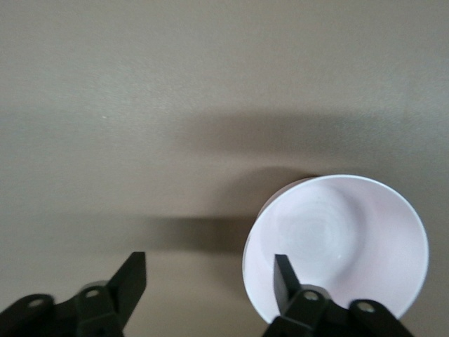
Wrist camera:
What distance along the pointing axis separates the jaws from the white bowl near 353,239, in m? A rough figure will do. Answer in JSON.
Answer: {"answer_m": 0.06}
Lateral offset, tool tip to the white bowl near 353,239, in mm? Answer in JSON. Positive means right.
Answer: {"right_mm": 114}
